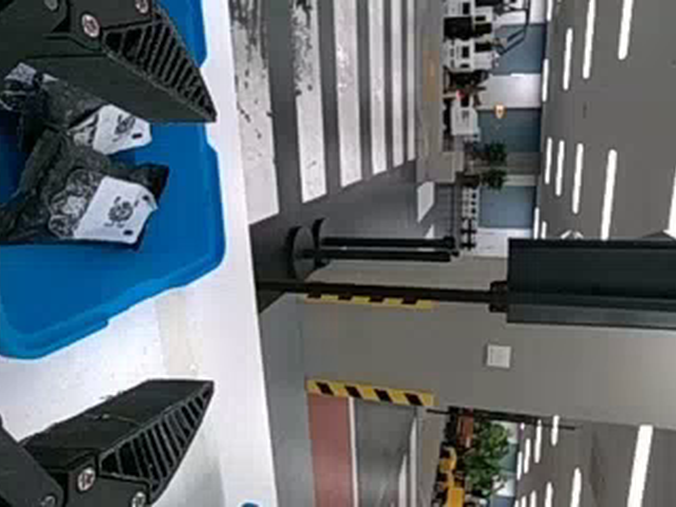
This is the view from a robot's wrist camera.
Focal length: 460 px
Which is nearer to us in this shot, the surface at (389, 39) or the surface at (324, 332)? the surface at (324, 332)
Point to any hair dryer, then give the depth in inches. I don't see the hair dryer anywhere in the frame.
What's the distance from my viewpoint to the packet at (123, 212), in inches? 15.8 inches
